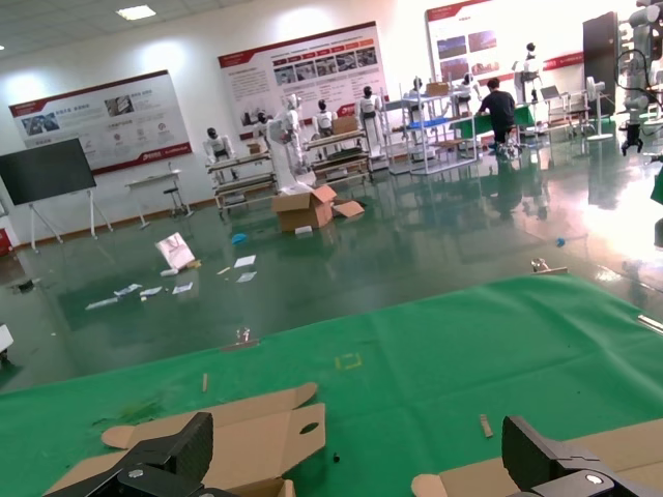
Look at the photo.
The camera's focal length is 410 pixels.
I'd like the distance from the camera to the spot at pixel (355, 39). 6.18 m or so.
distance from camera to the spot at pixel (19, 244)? Estimated at 6.20 m.
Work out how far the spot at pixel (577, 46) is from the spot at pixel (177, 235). Close to 6.29 m.
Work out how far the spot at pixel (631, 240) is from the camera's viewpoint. The camera is 2.61 m from the spot at pixel (631, 240).
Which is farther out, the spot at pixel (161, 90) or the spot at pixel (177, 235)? The spot at pixel (161, 90).
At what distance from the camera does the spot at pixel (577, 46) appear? About 6.01 m.
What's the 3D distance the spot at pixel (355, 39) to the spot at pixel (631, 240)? About 5.03 m, straight-line.
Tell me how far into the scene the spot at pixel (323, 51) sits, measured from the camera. It's about 6.23 m away.
